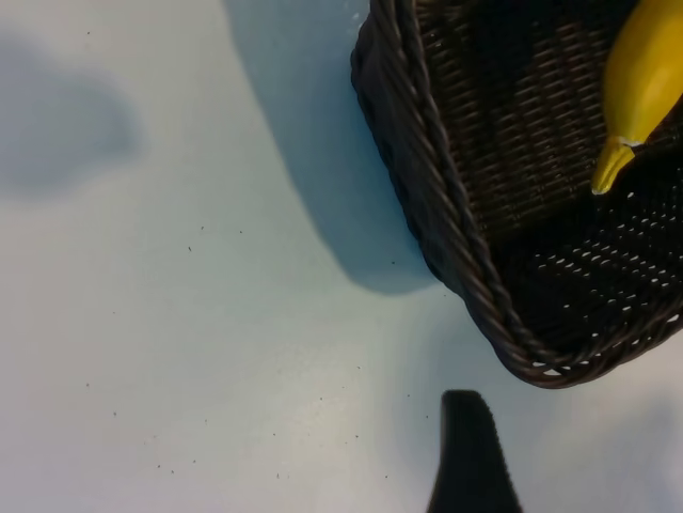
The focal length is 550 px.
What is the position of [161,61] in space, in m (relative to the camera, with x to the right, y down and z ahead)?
(-0.077, -0.074, 0.228)

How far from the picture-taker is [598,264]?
268 mm

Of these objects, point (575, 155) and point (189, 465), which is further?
point (575, 155)

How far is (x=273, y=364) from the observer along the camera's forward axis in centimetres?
25.5

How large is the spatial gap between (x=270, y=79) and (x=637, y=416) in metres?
0.30

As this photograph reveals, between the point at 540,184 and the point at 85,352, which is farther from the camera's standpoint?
the point at 540,184

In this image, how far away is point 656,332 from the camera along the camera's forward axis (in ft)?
0.75

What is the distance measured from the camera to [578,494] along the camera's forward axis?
33.3cm

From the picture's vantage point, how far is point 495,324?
0.20 m

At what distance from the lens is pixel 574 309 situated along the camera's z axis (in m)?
0.24

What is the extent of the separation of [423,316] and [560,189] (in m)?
0.10

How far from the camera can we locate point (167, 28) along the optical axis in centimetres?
22.8

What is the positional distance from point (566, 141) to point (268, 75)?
16.3 cm

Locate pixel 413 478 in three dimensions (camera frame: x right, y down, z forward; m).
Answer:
(0.034, 0.122, 0.288)

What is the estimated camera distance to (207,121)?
237 mm

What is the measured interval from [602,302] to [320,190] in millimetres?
135

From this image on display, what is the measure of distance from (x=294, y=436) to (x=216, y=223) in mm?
106

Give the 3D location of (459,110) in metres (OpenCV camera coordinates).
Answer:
(0.055, -0.066, 0.277)

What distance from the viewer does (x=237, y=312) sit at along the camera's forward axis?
0.25 meters

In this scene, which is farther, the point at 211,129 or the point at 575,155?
the point at 575,155

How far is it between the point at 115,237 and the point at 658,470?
35.6 cm
